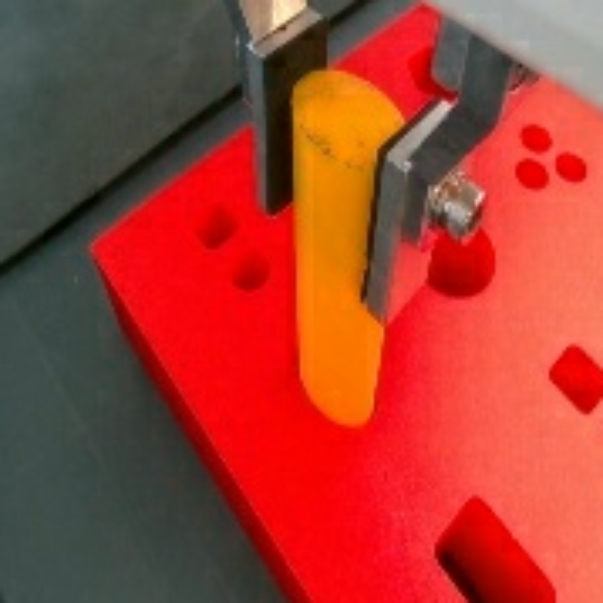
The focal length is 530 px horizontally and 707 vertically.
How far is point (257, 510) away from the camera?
0.181m

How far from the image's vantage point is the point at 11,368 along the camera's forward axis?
0.265 metres

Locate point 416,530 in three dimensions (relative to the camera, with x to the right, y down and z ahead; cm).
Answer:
(3.9, 5.9, 17.7)

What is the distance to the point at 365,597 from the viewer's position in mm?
167

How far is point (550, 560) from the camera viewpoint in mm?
171

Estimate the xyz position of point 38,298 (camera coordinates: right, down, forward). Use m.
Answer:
(-0.142, -0.001, 0.285)

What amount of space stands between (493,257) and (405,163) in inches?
5.27

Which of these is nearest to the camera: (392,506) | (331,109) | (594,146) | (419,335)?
(331,109)

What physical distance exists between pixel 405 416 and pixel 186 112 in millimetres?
214

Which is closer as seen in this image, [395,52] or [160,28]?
[395,52]

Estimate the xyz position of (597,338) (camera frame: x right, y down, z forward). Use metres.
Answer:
(0.119, 0.011, 0.210)

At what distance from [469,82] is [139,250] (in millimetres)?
164

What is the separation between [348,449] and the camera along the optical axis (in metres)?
0.191

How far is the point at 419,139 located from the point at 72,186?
0.802ft

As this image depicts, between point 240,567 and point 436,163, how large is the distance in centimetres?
16.2

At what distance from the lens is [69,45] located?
296 millimetres

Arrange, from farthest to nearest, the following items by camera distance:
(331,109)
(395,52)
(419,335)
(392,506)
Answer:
(395,52) > (419,335) > (392,506) > (331,109)

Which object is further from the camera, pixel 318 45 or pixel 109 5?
pixel 109 5

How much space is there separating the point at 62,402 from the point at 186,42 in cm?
17.9

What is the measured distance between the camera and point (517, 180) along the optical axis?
0.250 metres

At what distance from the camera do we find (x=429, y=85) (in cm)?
29.8

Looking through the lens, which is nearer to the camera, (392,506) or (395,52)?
(392,506)

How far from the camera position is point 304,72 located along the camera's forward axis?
5.62 inches
